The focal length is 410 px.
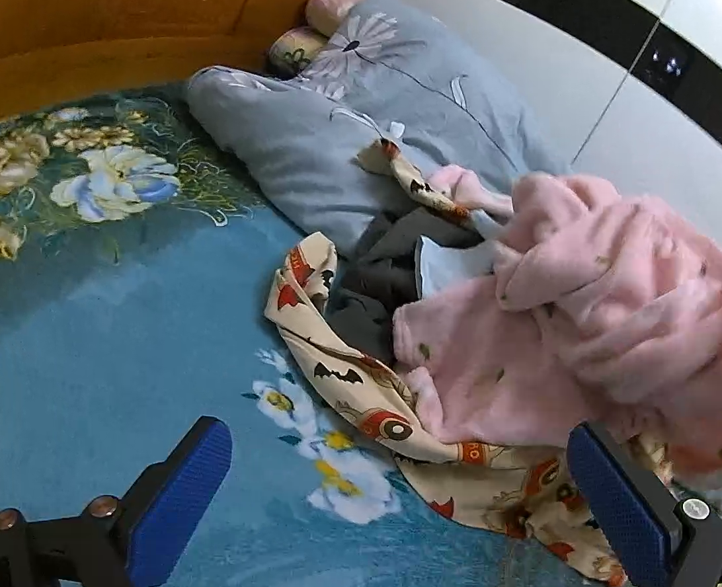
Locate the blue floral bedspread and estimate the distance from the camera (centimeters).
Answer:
(90,310), 34.0 centimeters

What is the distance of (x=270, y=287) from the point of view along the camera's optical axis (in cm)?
45.6

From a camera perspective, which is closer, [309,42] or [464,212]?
[464,212]

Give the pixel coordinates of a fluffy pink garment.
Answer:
(641, 310)

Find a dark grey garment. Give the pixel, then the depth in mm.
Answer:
(376, 290), 433 mm

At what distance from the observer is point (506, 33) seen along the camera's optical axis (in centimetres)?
119.9

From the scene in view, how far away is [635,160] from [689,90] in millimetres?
364

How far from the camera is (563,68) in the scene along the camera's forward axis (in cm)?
115.1

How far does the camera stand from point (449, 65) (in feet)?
2.477

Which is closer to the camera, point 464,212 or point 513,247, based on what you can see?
point 513,247

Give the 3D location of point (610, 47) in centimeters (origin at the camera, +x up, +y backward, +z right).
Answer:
(86.9, -102.9, 84.6)

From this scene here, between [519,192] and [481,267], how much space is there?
88 millimetres

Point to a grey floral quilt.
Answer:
[356, 120]

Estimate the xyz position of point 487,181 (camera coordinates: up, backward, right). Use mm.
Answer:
(233, -795, 259)

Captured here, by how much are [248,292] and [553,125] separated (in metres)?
1.296

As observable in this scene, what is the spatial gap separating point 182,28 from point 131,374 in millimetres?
794

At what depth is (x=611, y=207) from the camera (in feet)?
1.061

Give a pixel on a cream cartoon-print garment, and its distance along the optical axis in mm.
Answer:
(363,383), 371 mm

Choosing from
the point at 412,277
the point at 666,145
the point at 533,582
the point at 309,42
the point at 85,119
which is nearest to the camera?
the point at 533,582

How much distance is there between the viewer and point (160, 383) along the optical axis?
322 millimetres

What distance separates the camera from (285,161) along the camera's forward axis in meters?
0.541

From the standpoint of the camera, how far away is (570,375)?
317 mm

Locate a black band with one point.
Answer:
(621, 0)
